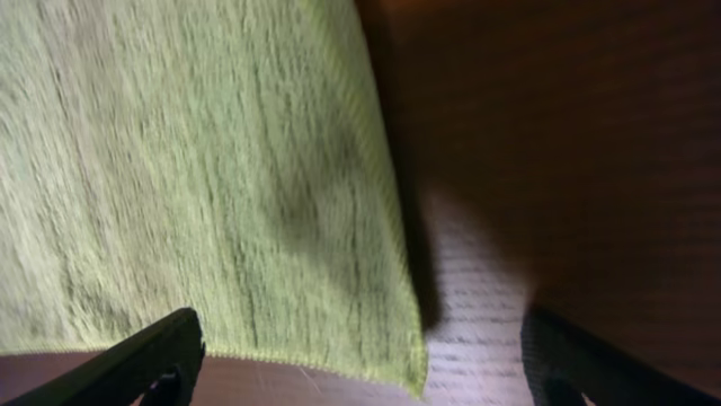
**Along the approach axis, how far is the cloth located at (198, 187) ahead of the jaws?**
About 45 mm, forward only.

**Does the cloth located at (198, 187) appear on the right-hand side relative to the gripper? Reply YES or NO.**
NO.

